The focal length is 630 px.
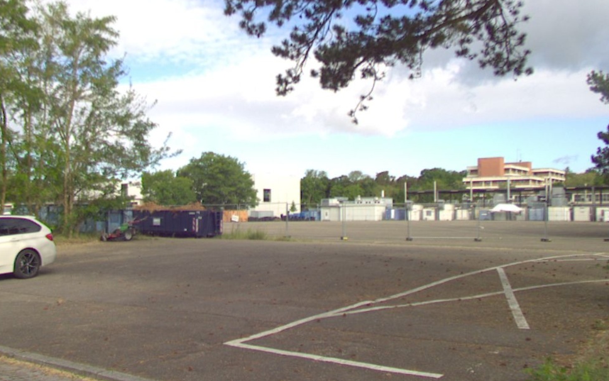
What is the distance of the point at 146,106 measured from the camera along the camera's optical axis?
2825 centimetres

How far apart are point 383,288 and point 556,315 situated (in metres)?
3.32

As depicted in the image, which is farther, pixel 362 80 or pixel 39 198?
pixel 39 198

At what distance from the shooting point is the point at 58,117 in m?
24.4

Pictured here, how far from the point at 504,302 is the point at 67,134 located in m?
21.0

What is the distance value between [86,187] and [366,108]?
1447cm

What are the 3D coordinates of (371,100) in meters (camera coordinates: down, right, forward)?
(-1.77, 1.31, 13.13)

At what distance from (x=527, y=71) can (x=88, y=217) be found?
18095mm

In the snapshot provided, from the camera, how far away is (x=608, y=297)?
33.8 feet

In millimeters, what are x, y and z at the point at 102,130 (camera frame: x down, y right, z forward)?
(-2402, -8313, 24921)

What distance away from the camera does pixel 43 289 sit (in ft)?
38.1

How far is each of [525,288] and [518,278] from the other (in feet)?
4.99

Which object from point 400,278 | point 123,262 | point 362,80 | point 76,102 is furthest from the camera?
point 76,102

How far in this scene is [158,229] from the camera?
119 feet

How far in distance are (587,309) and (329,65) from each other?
629cm

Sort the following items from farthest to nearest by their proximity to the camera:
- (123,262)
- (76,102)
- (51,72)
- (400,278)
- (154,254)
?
(51,72)
(76,102)
(154,254)
(123,262)
(400,278)

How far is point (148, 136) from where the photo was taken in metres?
26.0

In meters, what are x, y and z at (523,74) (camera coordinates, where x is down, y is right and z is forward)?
(-2.71, 5.20, 16.11)

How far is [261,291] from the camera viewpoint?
442 inches

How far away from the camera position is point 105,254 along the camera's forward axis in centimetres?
1954

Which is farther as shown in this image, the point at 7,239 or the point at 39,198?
the point at 39,198

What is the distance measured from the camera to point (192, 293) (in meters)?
10.9

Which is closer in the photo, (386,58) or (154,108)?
(386,58)
